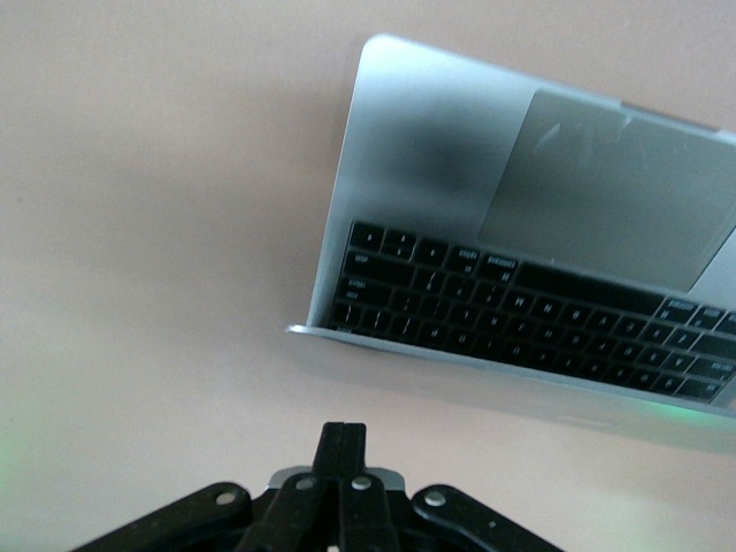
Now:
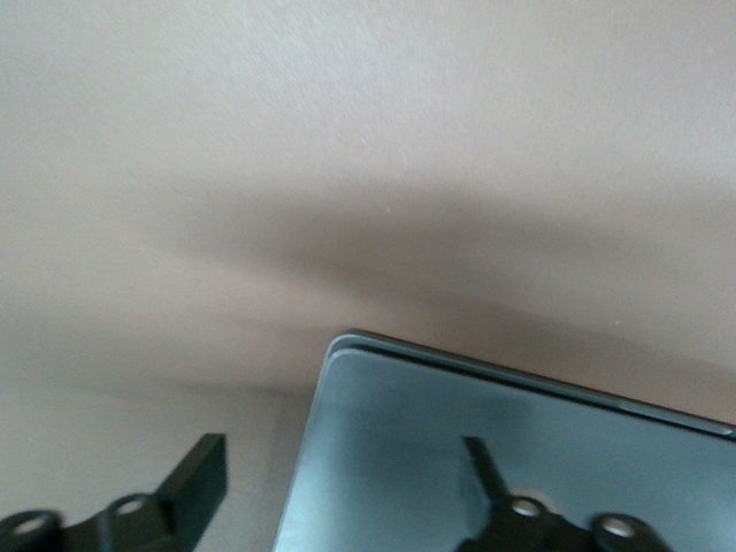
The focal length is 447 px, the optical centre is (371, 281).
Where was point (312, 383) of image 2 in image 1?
[348, 95]
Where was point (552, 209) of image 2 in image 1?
out of view
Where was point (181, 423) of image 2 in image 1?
[238, 141]
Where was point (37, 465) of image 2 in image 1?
[126, 185]
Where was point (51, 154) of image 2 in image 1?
out of view
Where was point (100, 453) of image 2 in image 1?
[174, 173]
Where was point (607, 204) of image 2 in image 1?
out of view
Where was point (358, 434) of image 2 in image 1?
[388, 141]
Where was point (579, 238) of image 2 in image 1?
out of view
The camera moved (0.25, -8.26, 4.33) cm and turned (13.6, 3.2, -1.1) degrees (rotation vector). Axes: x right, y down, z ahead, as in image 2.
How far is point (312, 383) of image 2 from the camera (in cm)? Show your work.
In image 1: (348, 95)
Lens distortion: small
Without the rotation = (348, 95) rotated by (-13.6, -3.2, 1.1) degrees = (327, 209)
Parallax in y = 209 - 383 = -174 px
Pixels from centre = 209 - 281 = -72 px
Depth = (focal length * move down - pixels from centre * move ahead) / parallax = (447 * (-8.26) - (-72) * 4.33) / (-174) = (-3692.22 - (-311.76)) / (-174) = -3380.46 / (-174) = 19.4 cm
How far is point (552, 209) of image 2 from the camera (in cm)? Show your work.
In image 1: out of view, so can't triangulate
Estimated depth: about 17.1 cm
